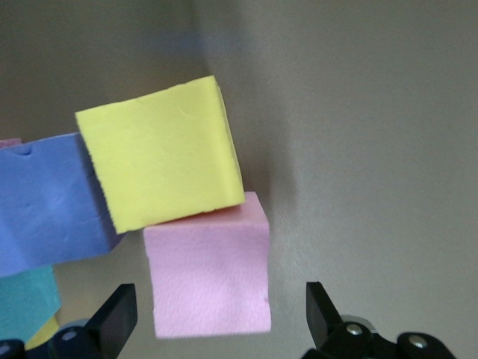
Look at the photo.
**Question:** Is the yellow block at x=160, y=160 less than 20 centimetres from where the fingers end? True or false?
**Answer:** True

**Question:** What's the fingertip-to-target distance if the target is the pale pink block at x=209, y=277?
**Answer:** Around 3.4 centimetres

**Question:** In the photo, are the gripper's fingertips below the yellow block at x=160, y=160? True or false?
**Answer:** True

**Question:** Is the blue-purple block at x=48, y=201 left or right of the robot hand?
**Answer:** Left

